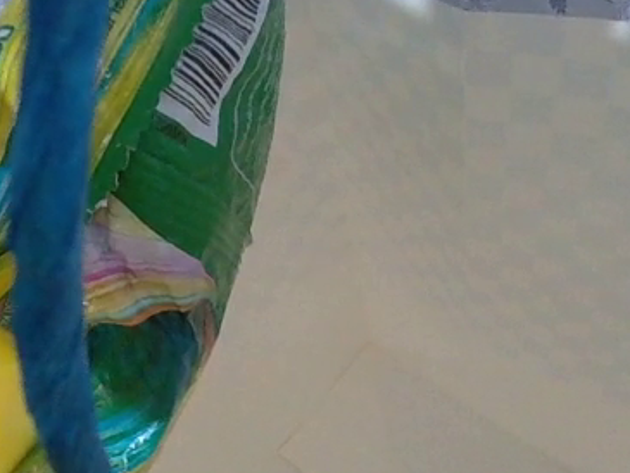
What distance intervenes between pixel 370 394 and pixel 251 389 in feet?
0.253

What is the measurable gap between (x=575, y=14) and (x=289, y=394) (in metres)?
0.289

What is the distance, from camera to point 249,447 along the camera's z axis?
0.416 metres

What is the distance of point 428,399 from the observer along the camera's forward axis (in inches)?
16.19

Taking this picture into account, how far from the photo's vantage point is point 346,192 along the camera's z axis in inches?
13.04

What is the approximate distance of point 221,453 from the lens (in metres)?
0.418

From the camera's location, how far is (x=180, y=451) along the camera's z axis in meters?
0.426

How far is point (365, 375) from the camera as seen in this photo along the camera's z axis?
0.434m

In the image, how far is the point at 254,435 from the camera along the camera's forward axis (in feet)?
1.382

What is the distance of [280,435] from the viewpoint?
16.44 inches

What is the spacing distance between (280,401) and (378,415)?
0.213 ft

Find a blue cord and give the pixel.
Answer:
(59,261)

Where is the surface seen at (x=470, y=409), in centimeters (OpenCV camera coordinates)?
(9.2, 10.3, 40.0)

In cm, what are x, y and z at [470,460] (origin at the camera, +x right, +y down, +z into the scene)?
(8.8, 12.7, 37.9)
